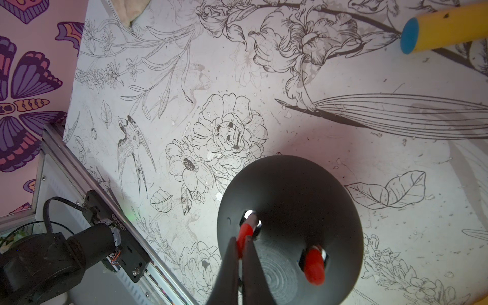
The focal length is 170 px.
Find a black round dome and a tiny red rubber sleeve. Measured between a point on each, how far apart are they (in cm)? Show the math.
Black round dome: pixel (300, 201), depth ≈ 10.8 cm
Tiny red rubber sleeve: pixel (314, 269), depth ≈ 8.8 cm
Difference across the image ≈ 2.7 cm
Depth difference = 10.8 - 8.8 = 2.0 cm
Total distance = √(difference across the image² + depth difference²) = √(2.7² + 2.0²) = 3.4 cm
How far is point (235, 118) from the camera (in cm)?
22.6
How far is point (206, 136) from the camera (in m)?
0.248
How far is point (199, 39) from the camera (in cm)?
23.4
